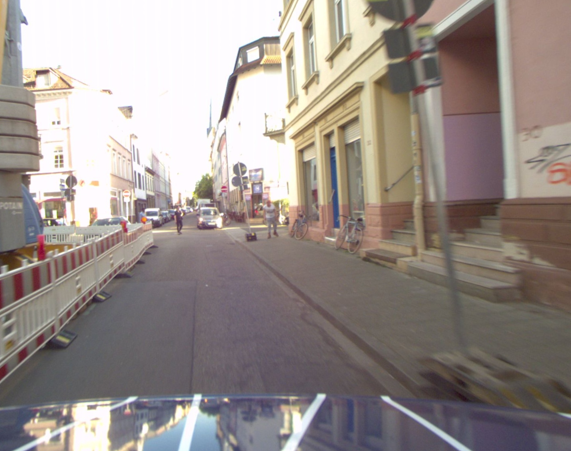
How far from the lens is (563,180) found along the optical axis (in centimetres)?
473

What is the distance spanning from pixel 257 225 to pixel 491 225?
2262 centimetres

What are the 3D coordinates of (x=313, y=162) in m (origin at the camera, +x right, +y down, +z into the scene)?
(0.87, -2.36, 14.28)

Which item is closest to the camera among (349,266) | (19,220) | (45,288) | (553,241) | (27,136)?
(45,288)

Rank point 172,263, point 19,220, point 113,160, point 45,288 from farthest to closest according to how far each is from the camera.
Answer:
point 113,160 > point 172,263 > point 19,220 > point 45,288

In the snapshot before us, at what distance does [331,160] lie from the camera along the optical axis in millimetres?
11946

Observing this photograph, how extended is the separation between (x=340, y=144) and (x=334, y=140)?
498 mm

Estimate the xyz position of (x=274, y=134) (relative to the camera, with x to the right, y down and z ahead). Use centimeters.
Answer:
(-69, -409, 1663)

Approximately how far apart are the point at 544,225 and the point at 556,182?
0.48 meters

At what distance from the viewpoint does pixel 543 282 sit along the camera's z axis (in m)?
4.98

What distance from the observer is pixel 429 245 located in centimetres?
701

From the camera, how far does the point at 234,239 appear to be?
18729mm

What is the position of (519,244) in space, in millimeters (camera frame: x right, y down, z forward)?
(2695, 216, 5256)

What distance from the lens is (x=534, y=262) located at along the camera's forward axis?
16.7 ft

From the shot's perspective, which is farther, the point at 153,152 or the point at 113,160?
the point at 153,152

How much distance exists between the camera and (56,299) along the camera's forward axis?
4115 mm

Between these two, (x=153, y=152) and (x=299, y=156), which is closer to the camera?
(x=299, y=156)

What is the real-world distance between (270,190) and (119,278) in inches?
888

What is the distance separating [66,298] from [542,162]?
604 centimetres

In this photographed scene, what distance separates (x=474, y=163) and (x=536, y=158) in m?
1.89

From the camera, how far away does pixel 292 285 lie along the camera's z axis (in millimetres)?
7585

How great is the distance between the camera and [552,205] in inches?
193

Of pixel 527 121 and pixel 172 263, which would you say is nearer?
pixel 527 121
